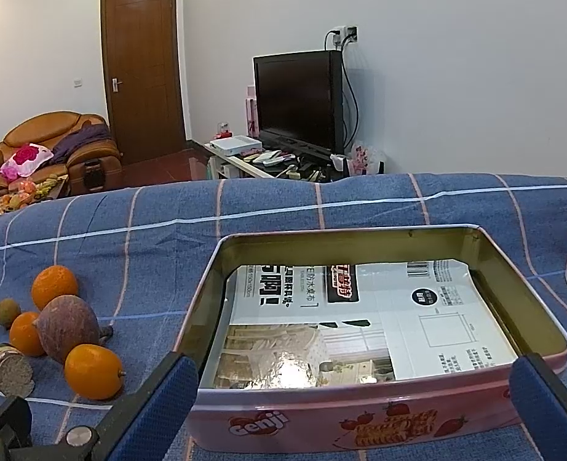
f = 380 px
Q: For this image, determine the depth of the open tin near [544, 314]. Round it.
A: 17 centimetres
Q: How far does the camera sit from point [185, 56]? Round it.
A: 397 centimetres
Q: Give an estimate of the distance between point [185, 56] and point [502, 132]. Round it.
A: 390 centimetres
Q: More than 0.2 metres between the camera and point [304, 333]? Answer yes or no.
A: Yes
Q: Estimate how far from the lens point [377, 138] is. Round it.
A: 152 centimetres
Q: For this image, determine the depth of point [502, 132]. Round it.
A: 99 centimetres
